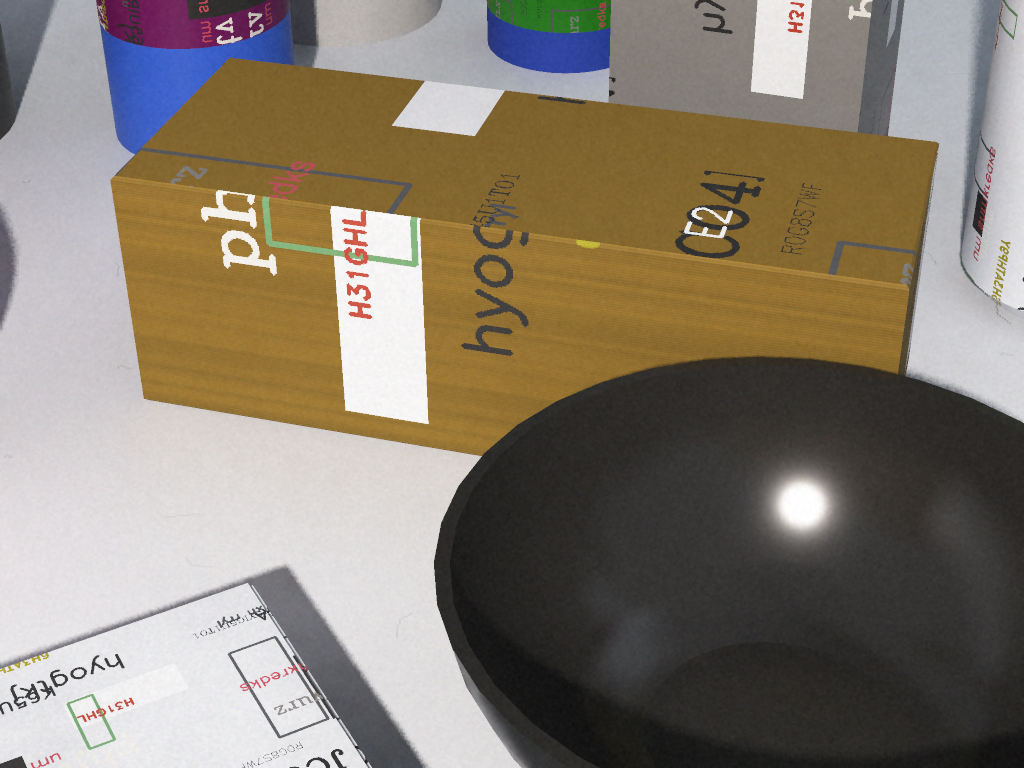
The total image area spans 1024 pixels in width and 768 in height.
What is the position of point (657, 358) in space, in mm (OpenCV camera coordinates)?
(33, -6, 413)

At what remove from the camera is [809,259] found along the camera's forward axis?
395 millimetres

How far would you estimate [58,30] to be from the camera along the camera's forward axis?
25.90 inches

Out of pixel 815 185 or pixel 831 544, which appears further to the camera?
pixel 815 185

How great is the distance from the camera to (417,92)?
1.524ft

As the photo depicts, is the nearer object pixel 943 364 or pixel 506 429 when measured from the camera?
pixel 506 429

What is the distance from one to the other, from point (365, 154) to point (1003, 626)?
18.5 centimetres

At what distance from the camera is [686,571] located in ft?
1.286

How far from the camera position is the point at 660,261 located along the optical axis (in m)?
0.399

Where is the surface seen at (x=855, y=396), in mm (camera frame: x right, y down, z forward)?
(74, 3, 388)

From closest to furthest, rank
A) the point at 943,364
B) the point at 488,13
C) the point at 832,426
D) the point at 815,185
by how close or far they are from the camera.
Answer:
the point at 832,426 → the point at 815,185 → the point at 943,364 → the point at 488,13

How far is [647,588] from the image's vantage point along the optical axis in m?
0.388

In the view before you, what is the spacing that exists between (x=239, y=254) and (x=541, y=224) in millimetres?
75

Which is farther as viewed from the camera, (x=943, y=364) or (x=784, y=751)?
(x=943, y=364)

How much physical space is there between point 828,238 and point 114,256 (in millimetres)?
224

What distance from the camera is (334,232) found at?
0.419 metres

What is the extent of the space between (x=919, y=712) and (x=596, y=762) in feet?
0.223

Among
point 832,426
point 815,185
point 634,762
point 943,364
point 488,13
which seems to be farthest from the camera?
point 488,13

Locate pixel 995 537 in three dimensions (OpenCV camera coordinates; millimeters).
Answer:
(100, 32, 375)

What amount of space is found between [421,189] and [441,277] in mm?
22

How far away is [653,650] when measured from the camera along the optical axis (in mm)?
381

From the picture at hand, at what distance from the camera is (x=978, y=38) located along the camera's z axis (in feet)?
2.118

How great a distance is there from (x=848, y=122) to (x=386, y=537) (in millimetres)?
183
